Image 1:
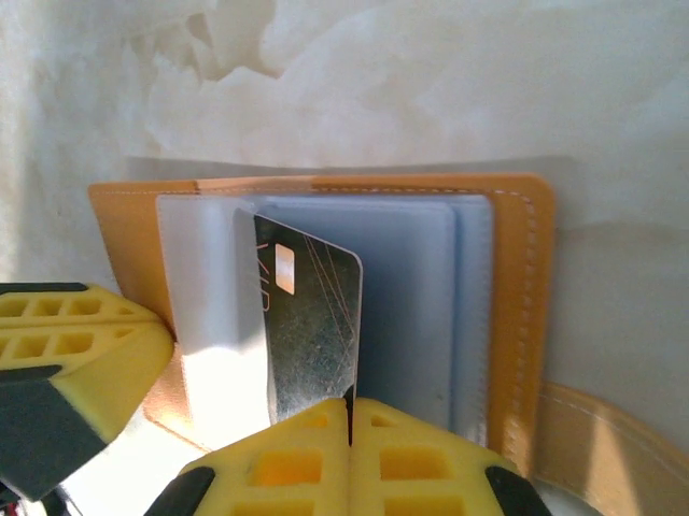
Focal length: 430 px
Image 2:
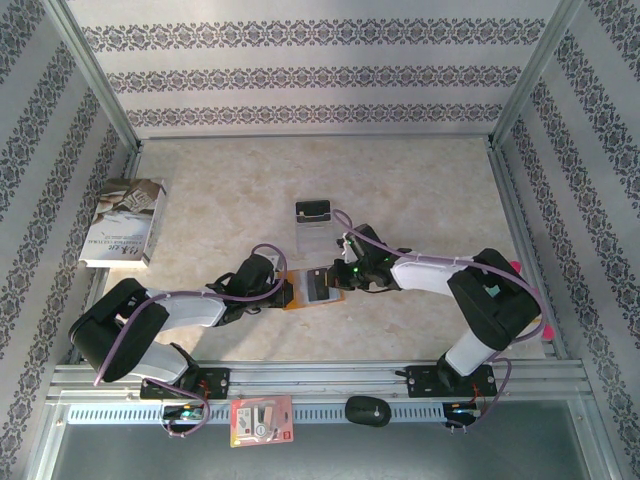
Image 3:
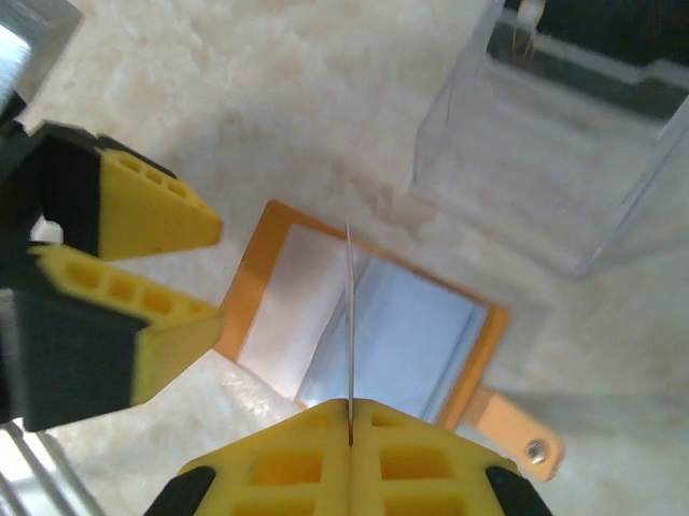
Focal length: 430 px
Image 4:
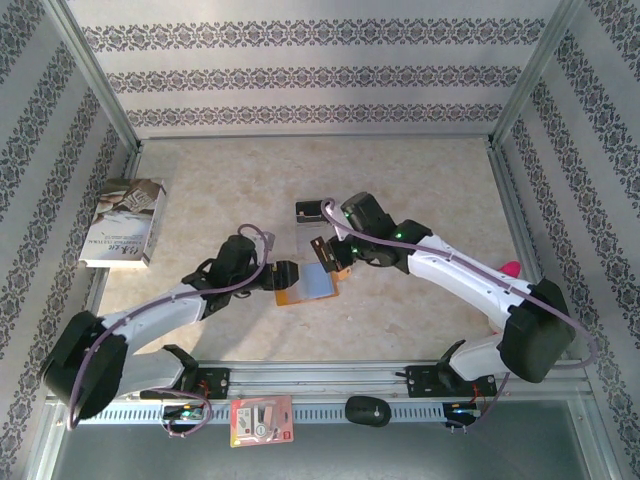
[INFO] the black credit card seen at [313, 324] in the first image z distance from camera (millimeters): 104
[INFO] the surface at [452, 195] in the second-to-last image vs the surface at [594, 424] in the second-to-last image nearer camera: surface at [594, 424] in the second-to-last image
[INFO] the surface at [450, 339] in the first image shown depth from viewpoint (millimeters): 90
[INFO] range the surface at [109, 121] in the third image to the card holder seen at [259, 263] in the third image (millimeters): 189
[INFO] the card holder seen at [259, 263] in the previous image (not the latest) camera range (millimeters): 276
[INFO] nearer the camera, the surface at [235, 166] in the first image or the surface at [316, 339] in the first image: surface at [316, 339] in the first image
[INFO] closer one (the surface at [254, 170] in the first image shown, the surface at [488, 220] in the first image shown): surface at [488, 220] in the first image shown
